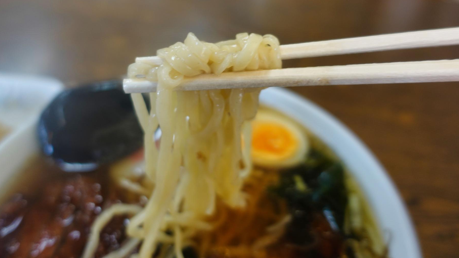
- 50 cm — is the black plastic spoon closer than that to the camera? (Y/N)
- Y
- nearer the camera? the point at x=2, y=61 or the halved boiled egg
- the halved boiled egg
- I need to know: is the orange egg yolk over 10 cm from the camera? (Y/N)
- Y
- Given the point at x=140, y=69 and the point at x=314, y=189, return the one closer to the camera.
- the point at x=140, y=69
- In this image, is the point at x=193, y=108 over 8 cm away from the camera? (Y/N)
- Y
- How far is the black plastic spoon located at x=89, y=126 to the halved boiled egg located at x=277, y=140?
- 12.0 cm
